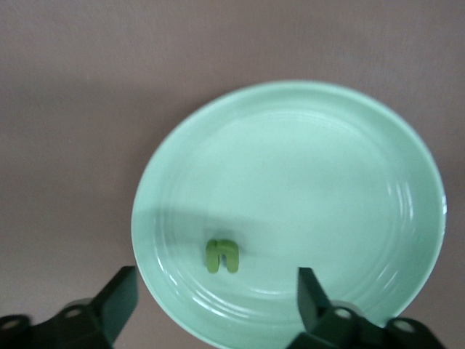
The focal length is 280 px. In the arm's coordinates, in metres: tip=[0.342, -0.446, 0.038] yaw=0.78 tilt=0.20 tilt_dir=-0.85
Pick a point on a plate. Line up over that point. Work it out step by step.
Plate: pixel (223, 255)
Going straight down, the gripper lands at: (220, 250)
Offset right in the image ≈ 0.001 m
Offset up in the image ≈ -0.009 m
Image right, in the arm's axes = (cos(yaw), sin(yaw)) = (cos(0.78), sin(0.78)) = (0.711, 0.703)
Image up, in the arm's axes = (-sin(yaw), cos(yaw)) = (-0.703, 0.711)
Move = offset right × image right + offset up × image up = 0.001 × (0.711, 0.703) + (-0.009) × (-0.703, 0.711) = (0.007, -0.006) m
Target = tip + move = (0.342, -0.446) + (0.007, -0.006) = (0.349, -0.452) m
Distance to move = √(0.007² + (-0.006)²) = 0.009 m
Lined up before the move (within 0.02 m)? 0.009 < 0.02, so yes
